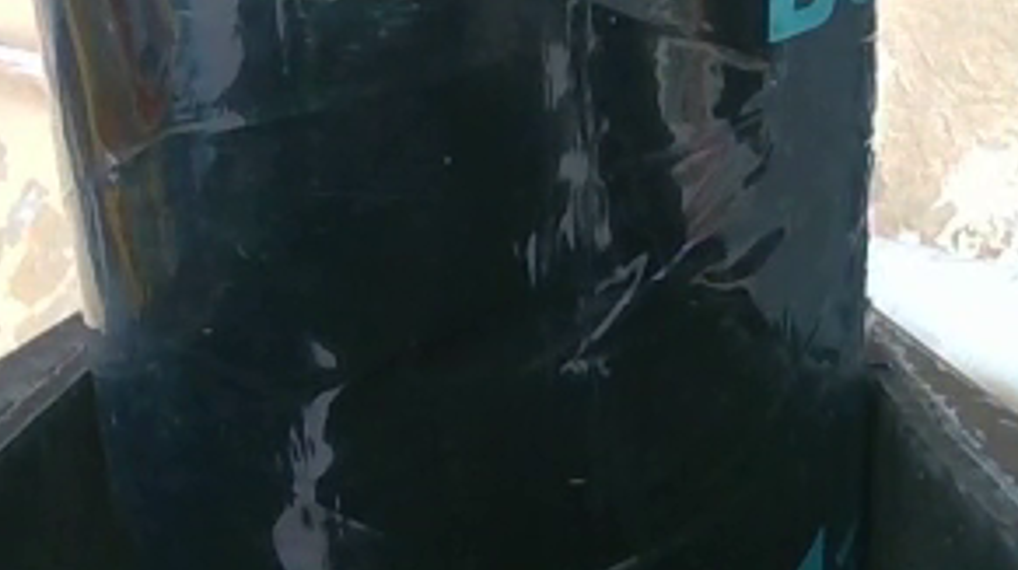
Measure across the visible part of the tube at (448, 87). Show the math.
Actual size ≈ 5.9 cm
Edge pixels: (54, 87), (876, 87)
Size in pixels = 876 - 54 = 822 px
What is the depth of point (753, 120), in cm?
9.1
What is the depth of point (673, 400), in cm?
9.2
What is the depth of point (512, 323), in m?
0.087
